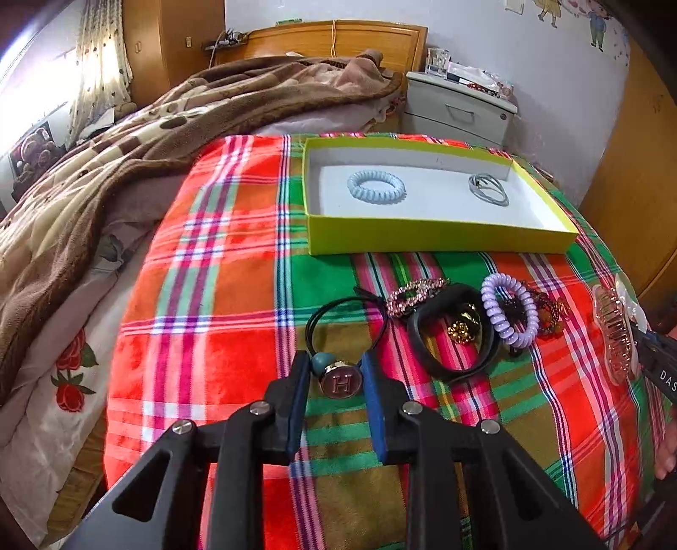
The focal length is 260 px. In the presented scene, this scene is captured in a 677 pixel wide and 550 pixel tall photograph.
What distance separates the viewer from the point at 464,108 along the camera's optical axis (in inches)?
25.23

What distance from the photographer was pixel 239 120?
1.328 feet

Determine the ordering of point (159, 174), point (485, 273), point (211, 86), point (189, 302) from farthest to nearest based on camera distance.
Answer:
point (211, 86), point (159, 174), point (485, 273), point (189, 302)

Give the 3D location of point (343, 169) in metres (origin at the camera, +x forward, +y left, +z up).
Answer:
(0.259, -0.009, 0.131)

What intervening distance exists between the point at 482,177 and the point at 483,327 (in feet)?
0.683

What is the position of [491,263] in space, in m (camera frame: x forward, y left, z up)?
(0.185, -0.128, 0.022)

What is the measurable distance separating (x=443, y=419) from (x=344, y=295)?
0.103m

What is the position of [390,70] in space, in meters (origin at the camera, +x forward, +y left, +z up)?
(0.719, -0.214, 0.854)

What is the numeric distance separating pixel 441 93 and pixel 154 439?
1029 mm

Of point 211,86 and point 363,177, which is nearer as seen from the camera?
point 363,177

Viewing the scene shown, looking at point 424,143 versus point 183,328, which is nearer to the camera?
point 183,328

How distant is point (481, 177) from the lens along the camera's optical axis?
0.825ft

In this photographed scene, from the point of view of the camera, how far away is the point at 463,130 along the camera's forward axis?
703 millimetres

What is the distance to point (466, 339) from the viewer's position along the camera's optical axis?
0.143 meters

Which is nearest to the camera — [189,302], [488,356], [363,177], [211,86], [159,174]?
[488,356]

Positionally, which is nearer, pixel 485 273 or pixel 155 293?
pixel 155 293

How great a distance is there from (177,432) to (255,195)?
215 millimetres

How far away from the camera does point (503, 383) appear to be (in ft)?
0.416

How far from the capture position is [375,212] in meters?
0.213

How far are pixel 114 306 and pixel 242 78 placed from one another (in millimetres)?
1148

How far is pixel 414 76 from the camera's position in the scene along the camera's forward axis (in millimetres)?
629

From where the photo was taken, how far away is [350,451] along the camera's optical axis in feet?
0.353

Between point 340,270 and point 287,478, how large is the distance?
130 millimetres
